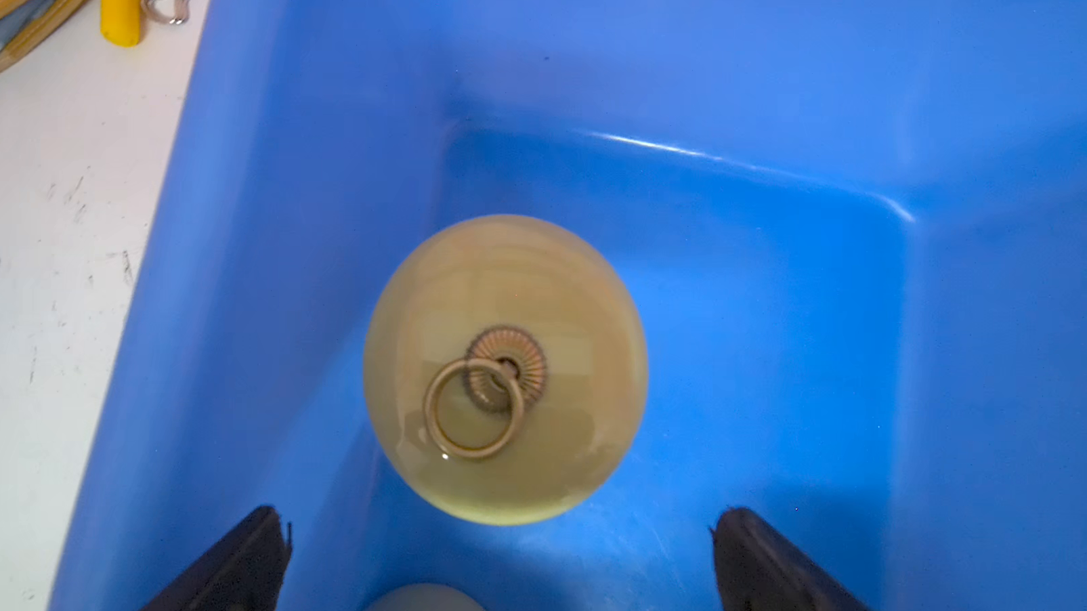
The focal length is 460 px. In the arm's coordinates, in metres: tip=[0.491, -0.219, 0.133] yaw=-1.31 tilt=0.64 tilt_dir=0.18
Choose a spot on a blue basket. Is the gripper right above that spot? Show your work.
Blue basket: pixel (809, 87)
Going straight down, the gripper lands at: (492, 500)
Error right in the image: about 0.125 m
Error up in the image: about 0.131 m
Image right, in the arm's axes = (cos(yaw), sin(yaw)) = (cos(-1.31), sin(-1.31)) = (0.258, -0.966)
Image up, in the arm's axes = (-sin(yaw), cos(yaw)) = (0.966, 0.258)
Move = error right * image right + error up * image up = 0.125 * (0.258, -0.966) + 0.131 * (0.966, 0.258) = (0.159, -0.087) m
Goal = tip + move = (0.491, -0.219) + (0.159, -0.087) = (0.650, -0.306) m
Length of the move = sqrt(0.159^2 + (-0.087)^2) = 0.181 m
Lined up (within 0.02 m)? 0.181 >= 0.02, so no
